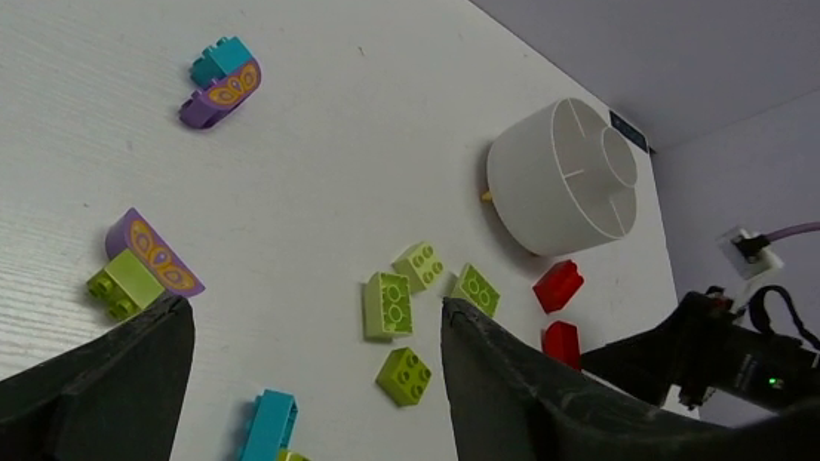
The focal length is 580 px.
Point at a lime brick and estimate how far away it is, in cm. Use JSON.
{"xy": [404, 375], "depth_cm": 43.6}
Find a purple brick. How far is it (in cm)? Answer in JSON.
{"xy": [131, 231], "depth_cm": 32.7}
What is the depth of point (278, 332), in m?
0.40
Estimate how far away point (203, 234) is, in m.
0.39
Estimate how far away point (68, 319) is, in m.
0.32
